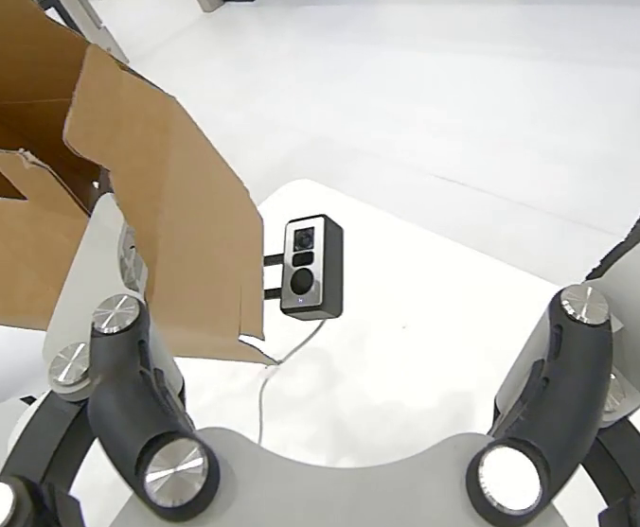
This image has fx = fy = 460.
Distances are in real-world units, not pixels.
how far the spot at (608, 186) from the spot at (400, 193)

Around 68.2 cm, point to point.

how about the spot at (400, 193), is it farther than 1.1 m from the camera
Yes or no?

Yes.

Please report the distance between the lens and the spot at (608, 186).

Depth: 127.0 cm.

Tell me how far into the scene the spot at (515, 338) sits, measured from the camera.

Approximately 49.3 cm.

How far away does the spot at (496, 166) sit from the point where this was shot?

Depth: 150.8 cm.

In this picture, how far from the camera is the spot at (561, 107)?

Close to 155.2 cm.

